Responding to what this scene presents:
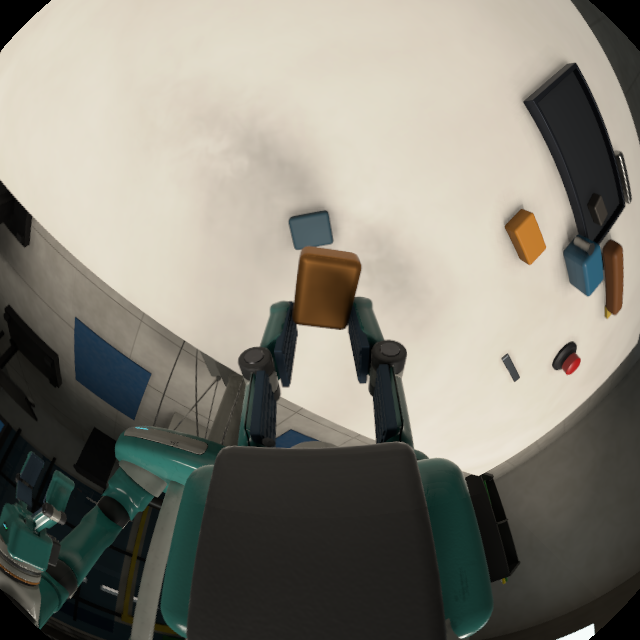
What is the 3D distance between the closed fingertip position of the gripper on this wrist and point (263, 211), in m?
0.20

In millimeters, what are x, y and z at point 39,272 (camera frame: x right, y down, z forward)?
(-2063, -349, 988)

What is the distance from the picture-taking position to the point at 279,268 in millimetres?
306

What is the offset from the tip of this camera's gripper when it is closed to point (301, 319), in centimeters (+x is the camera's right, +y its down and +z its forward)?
(-1.1, -0.6, -0.8)

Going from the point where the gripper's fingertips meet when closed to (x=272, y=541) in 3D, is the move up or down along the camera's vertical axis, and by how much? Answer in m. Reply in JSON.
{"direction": "down", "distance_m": 0.021}

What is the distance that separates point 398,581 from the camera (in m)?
0.02

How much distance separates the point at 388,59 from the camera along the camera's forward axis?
16.1cm

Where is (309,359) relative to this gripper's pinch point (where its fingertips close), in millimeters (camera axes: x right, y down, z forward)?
(-18, 56, 255)

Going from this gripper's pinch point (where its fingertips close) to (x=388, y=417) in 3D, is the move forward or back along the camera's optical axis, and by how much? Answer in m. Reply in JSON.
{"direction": "back", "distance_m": 0.061}

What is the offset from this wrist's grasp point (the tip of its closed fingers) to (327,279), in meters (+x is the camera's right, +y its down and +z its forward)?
(0.002, -0.025, -0.020)

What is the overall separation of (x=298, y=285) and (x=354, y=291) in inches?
1.07

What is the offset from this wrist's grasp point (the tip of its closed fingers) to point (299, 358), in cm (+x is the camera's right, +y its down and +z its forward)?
(-3.3, 5.4, 25.3)

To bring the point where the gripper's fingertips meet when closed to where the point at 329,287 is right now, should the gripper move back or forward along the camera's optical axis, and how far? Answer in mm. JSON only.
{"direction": "back", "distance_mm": 18}

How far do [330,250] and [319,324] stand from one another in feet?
0.12

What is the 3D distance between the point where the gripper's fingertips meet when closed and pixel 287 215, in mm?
187

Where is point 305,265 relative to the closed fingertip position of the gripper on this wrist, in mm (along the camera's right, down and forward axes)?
(-8, -31, -24)

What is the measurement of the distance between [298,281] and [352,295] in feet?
0.09

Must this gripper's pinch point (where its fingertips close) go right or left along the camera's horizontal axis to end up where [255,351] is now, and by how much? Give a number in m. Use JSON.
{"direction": "left", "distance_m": 0.029}

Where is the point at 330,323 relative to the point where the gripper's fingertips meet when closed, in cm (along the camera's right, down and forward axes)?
(0.4, -0.4, -0.7)

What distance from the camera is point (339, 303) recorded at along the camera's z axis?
123 millimetres
